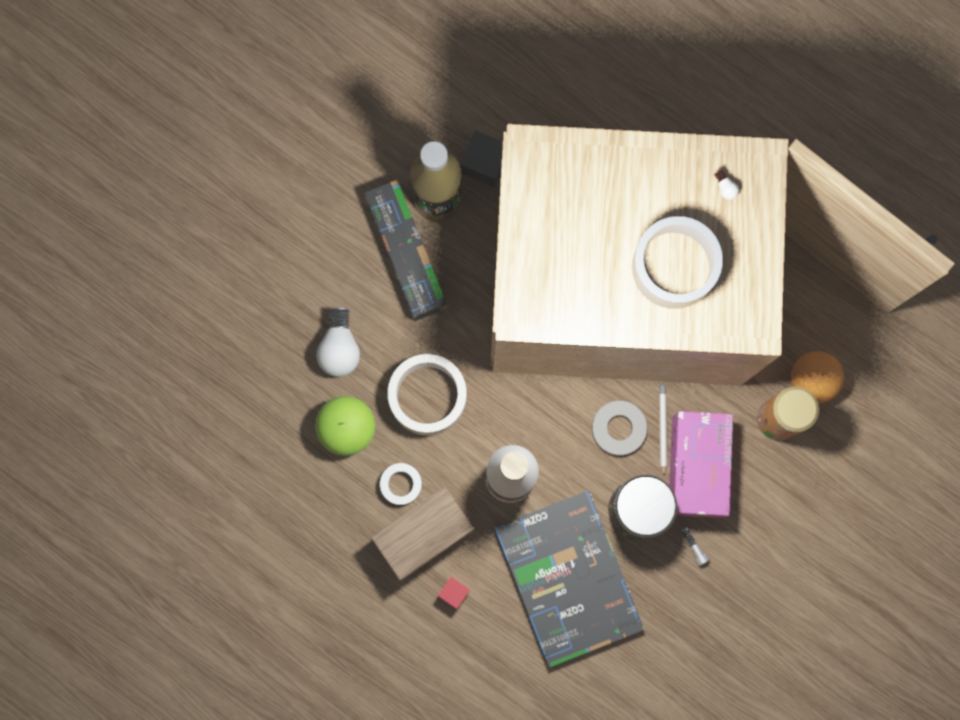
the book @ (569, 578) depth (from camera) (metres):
2.20
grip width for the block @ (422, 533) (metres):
0.06
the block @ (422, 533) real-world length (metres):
0.11
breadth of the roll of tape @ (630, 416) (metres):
0.07
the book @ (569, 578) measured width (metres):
0.12
